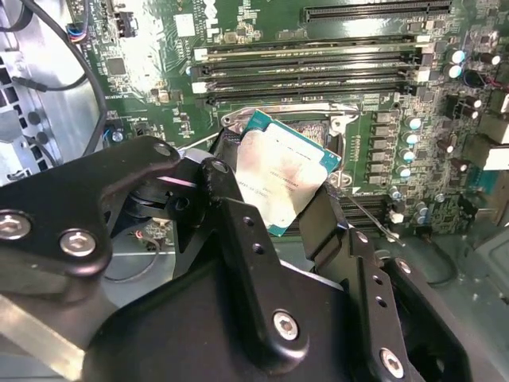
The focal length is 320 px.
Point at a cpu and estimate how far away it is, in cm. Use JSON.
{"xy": [282, 179], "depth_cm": 14.9}
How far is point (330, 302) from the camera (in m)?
0.088
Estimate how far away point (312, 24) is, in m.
0.207
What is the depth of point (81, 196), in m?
0.074
